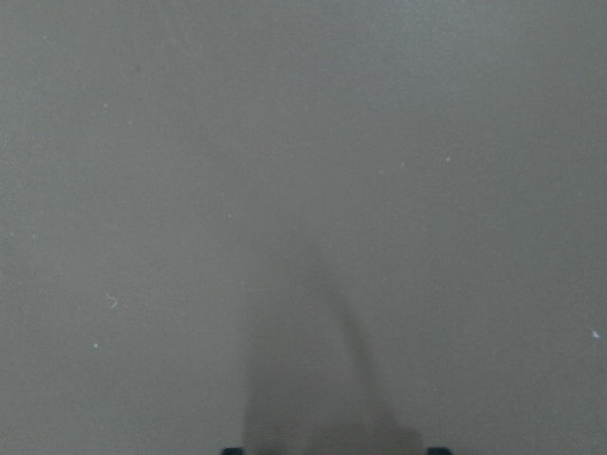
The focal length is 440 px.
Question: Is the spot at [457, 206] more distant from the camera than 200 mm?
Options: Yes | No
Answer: No

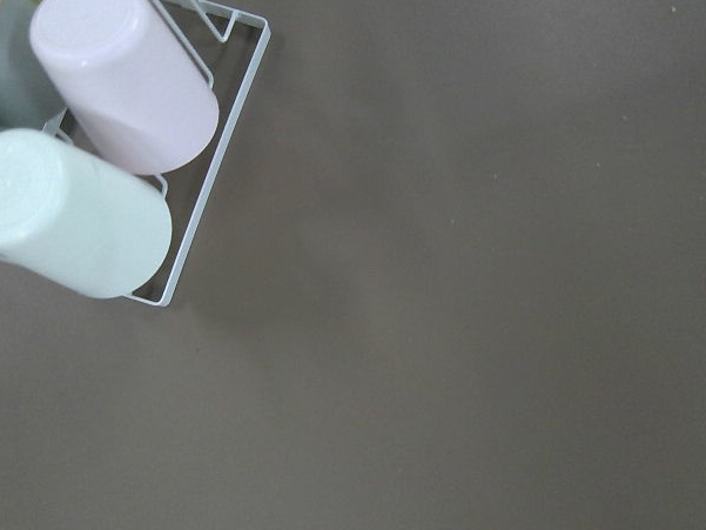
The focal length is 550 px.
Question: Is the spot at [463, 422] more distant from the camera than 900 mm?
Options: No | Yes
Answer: No

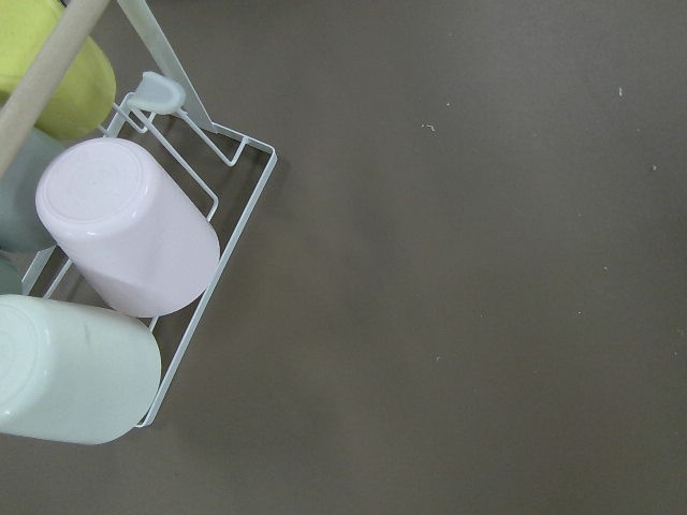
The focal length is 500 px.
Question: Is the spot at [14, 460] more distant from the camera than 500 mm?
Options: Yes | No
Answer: No

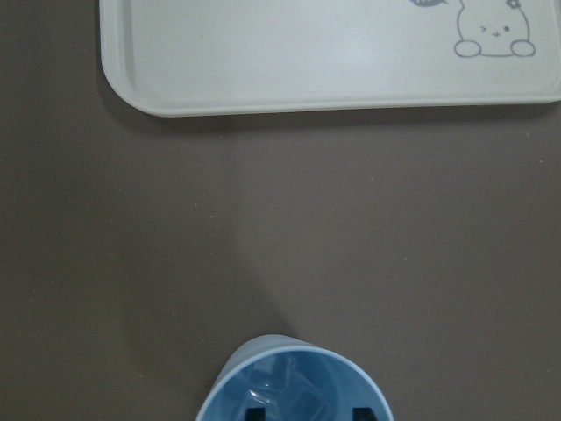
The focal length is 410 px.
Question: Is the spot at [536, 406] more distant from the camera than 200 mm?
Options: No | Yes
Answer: Yes

